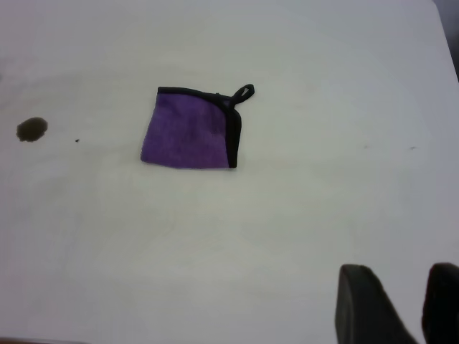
I'm about to grab the stain. How wide is it, in meters?
Answer: 0.041 m.
Give an estimate of the distance between the rag at (190, 130) and the stain at (32, 128). Use meters.
Answer: 0.205 m.
